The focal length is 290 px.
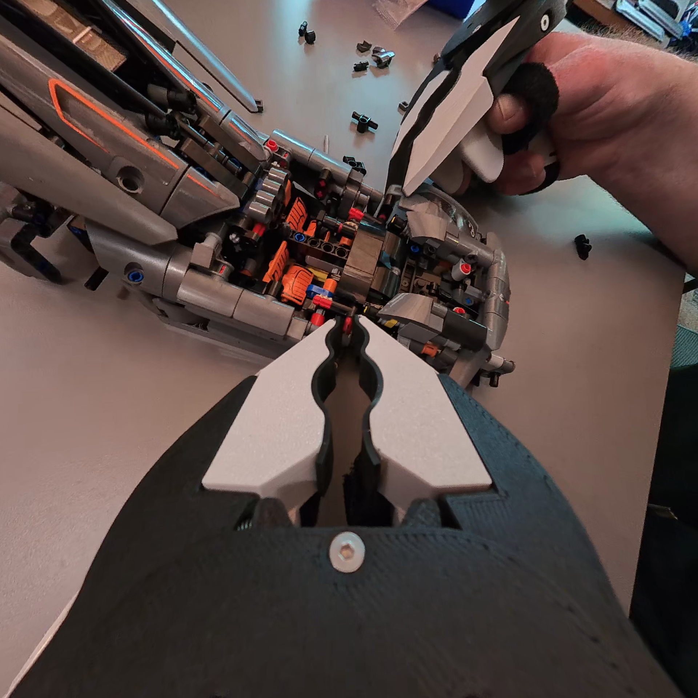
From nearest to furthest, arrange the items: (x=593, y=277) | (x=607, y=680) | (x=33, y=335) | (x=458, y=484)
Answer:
(x=607, y=680), (x=458, y=484), (x=33, y=335), (x=593, y=277)

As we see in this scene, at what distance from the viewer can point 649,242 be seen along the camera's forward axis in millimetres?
288

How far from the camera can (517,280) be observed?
23.2cm

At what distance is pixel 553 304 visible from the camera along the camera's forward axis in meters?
0.232

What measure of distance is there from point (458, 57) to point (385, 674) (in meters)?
0.285

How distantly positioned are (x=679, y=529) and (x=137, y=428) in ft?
1.040

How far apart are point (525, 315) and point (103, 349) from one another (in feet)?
0.891

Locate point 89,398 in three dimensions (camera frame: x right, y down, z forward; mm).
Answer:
(-126, 24, 142)

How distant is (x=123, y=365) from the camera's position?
15.1 cm

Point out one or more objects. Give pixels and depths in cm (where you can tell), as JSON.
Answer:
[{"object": "small red pin", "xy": [348, 325]}, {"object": "beige table", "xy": [94, 396], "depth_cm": 14.3}, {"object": "grey curved panel", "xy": [434, 215], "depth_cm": 16.8}, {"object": "long grey lego model", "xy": [264, 245], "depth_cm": 15.3}]

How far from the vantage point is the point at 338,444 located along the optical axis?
161mm

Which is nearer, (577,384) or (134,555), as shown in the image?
(134,555)

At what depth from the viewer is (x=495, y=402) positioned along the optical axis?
0.190 meters

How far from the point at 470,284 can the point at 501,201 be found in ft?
0.473

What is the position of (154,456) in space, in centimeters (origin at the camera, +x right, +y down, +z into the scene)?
(-9.3, 5.1, 14.0)

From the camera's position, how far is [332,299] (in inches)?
5.93

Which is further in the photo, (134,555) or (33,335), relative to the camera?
(33,335)

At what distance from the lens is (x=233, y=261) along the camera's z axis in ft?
0.483
